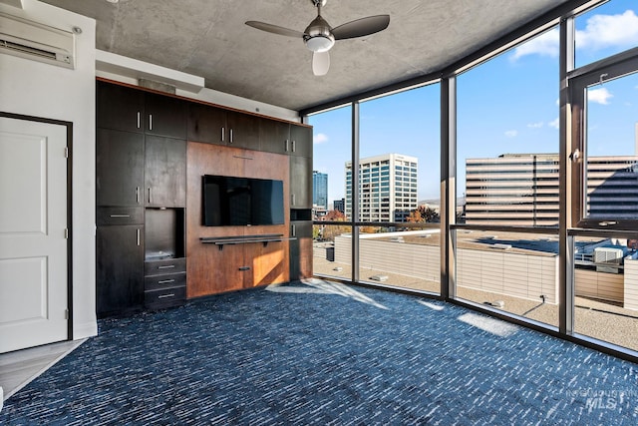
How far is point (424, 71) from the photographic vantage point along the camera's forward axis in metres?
4.61

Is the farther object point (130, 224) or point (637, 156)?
point (130, 224)

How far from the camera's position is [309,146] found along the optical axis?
19.3 feet

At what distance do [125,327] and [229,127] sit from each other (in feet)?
9.55

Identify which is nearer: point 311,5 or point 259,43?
point 311,5

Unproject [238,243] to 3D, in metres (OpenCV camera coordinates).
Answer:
(-1.19, 0.46, 4.90)

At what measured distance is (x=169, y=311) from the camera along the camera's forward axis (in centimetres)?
407

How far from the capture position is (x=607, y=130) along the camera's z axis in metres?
2.94

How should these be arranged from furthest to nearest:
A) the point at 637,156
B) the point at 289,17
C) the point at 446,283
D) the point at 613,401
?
the point at 446,283 → the point at 289,17 → the point at 637,156 → the point at 613,401

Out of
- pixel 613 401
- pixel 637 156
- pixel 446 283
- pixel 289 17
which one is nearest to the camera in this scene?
pixel 613 401

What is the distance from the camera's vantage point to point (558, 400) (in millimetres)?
2150

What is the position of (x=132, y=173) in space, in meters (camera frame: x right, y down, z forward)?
(-2.24, -0.48, 3.95)

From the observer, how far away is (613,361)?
2707mm

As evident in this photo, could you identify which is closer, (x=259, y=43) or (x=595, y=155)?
(x=595, y=155)

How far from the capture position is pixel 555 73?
328 cm

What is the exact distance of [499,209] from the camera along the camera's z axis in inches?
154

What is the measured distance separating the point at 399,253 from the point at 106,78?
470cm

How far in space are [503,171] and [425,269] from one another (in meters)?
1.81

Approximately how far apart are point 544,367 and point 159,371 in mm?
3007

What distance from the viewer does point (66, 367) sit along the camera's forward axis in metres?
2.60

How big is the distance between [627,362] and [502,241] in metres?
1.54

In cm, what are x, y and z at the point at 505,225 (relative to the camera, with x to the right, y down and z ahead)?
(216, 15, 382)

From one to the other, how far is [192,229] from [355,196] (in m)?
2.68
